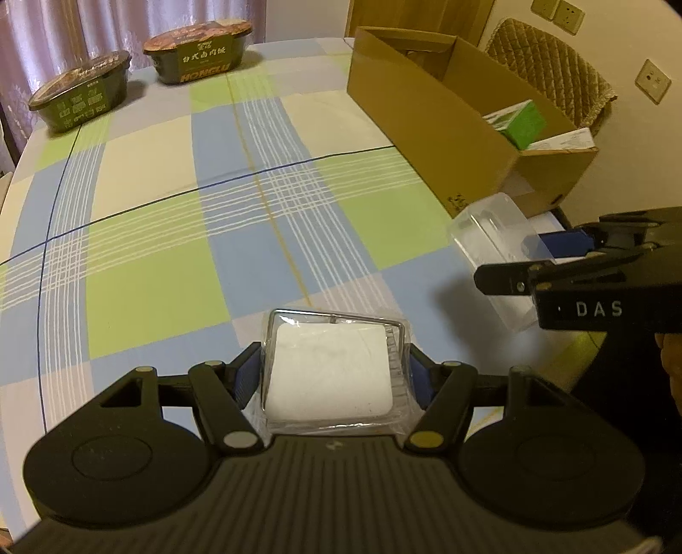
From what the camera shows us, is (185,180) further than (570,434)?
Yes

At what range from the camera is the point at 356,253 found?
0.32m

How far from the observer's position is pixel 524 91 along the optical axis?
0.37m

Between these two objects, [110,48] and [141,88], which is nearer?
[141,88]

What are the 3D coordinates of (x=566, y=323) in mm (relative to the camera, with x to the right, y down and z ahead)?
(96, 21, 105)

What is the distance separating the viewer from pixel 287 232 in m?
0.32

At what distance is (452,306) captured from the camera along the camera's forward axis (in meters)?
0.30

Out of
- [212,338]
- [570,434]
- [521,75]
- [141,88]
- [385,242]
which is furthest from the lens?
[521,75]

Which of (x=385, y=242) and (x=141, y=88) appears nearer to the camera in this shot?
(x=385, y=242)

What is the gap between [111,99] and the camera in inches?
15.55

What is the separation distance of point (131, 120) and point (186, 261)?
321 mm

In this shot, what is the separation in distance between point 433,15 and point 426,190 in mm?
712

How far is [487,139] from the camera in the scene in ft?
0.85

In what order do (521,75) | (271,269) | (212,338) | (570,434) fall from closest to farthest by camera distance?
(570,434) → (212,338) → (271,269) → (521,75)

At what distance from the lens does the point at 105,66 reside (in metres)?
0.35

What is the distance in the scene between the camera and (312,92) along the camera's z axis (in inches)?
18.68

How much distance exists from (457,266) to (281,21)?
1.24 m

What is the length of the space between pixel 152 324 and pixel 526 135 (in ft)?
1.26

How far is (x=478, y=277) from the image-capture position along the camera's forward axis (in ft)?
0.58

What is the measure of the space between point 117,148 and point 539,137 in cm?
63.2

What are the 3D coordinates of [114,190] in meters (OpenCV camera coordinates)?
(-0.277, -0.103, 0.323)

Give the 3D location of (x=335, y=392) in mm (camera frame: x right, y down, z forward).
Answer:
(0, 51, 130)

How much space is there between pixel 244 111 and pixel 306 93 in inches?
4.48
